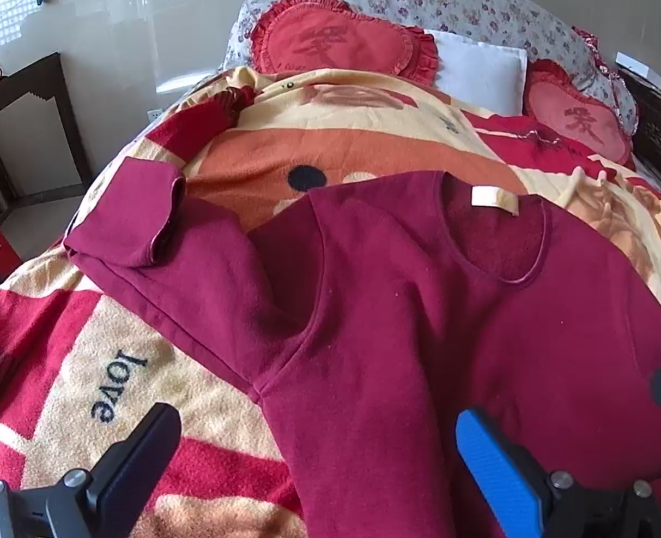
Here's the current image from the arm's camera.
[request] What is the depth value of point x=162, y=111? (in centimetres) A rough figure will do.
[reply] About 123 centimetres.
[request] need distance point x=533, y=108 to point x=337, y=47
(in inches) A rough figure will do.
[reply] About 21 inches.
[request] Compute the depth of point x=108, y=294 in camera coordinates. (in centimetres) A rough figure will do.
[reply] About 21 centimetres.
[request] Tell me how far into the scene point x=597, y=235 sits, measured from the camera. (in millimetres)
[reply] About 252 millimetres.
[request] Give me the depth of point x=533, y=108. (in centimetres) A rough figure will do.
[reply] About 71 centimetres.
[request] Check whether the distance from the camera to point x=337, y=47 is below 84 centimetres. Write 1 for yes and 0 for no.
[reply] 1
